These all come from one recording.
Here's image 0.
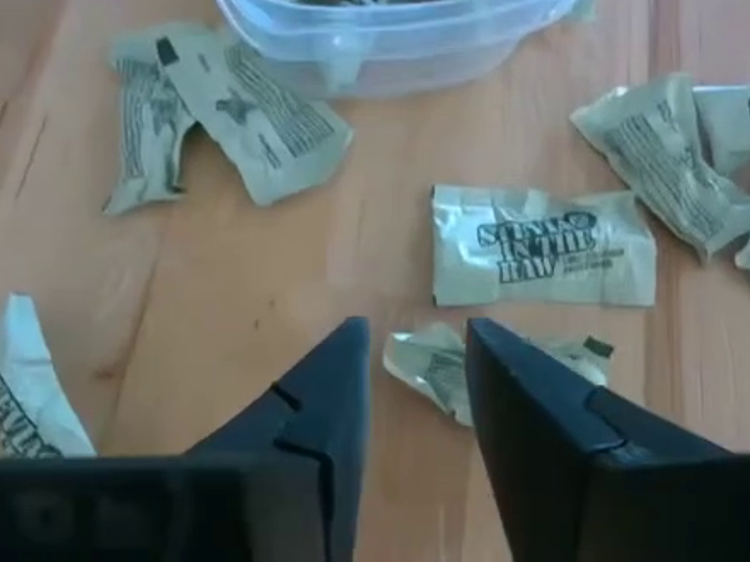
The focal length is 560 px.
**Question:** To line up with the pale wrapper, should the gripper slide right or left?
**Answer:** left

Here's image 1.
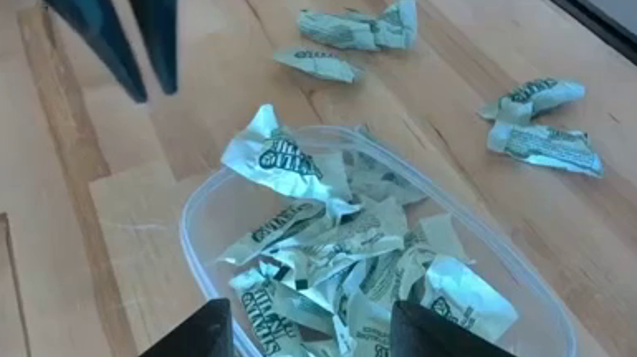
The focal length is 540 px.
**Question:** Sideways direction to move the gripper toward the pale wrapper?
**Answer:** right

